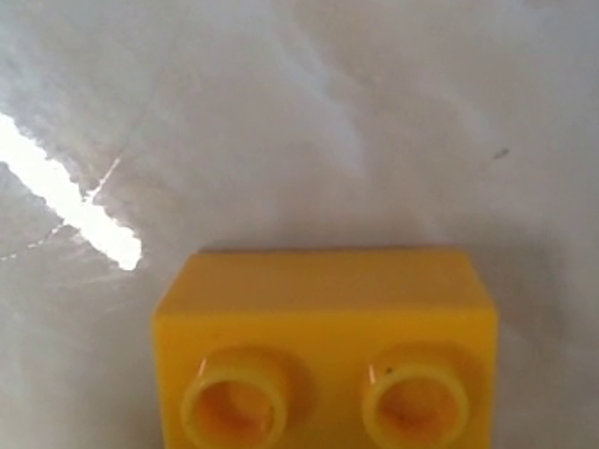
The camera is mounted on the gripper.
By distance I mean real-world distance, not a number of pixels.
spatial distance the spot at pixel (102, 330) to the spot at pixel (227, 389) ... 1.0 inches
depth at the spot at pixel (587, 104) ... 3.0 inches
camera range to the spot at pixel (320, 365) ... 2.5 inches
